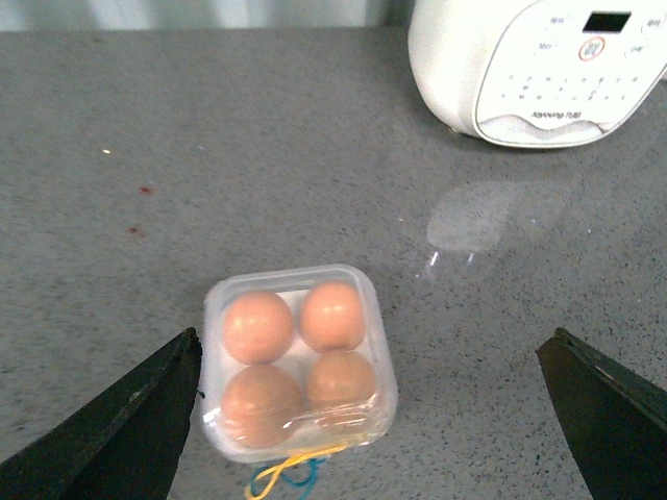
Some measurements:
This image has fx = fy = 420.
whats the distance to the egg at (257,327) from the gripper fingers 131 millimetres
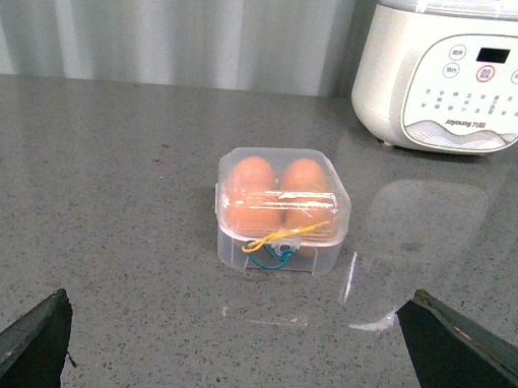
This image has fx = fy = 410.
whats the distance to the egg at (253,175) from the gripper fingers 239 millimetres
